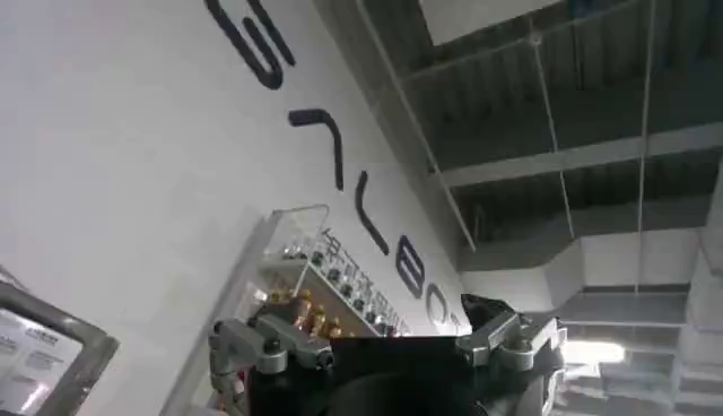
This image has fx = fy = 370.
**Question:** Estimate how far from the lens the spot at (97, 103) is.
**Answer:** around 0.67 m

**Question:** Please report the distance between the lens and the spot at (299, 19).
**Answer:** around 1.21 m

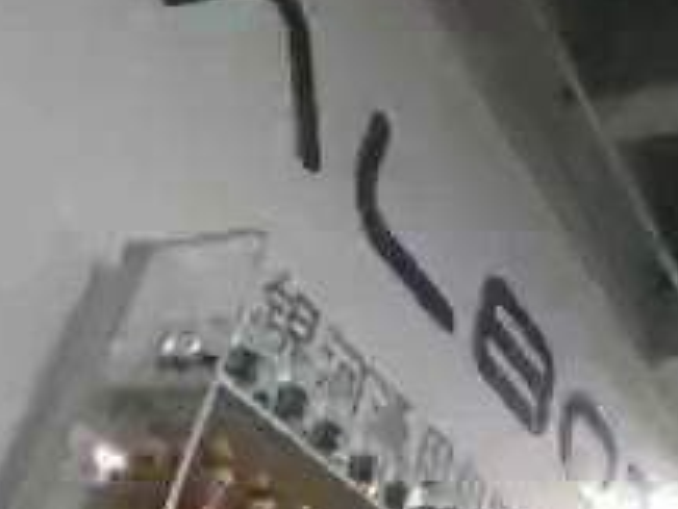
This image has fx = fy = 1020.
**Question:** Estimate how far from the lens the spot at (410, 39) is.
**Answer:** around 1.49 m

**Question:** Please report the distance between the lens and the spot at (532, 279).
**Answer:** around 1.64 m

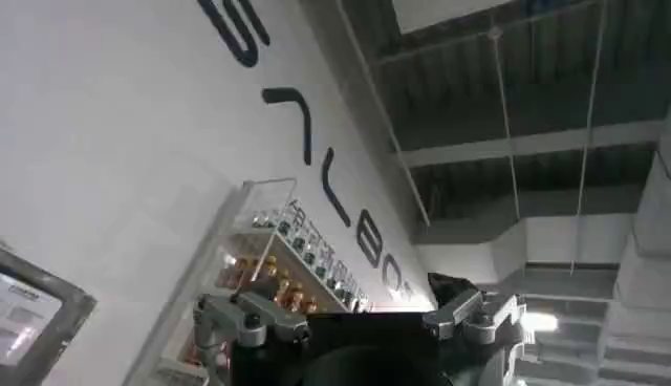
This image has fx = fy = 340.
**Question:** Estimate how far from the lens the spot at (420, 70) is.
**Answer:** around 1.73 m

**Question:** Please report the distance between the lens and the spot at (287, 72).
**Answer:** around 1.20 m

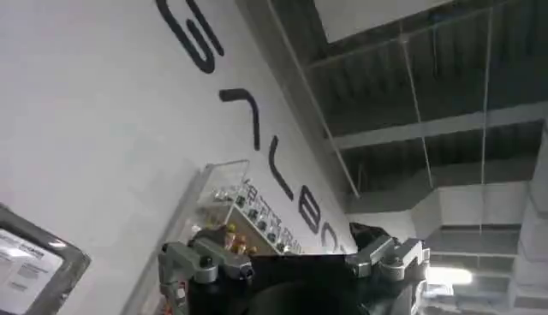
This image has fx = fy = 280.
**Question:** Estimate how far from the lens the spot at (208, 96) is.
**Answer:** around 1.04 m

**Question:** Please report the distance between the lens and the spot at (290, 66).
**Answer:** around 1.55 m

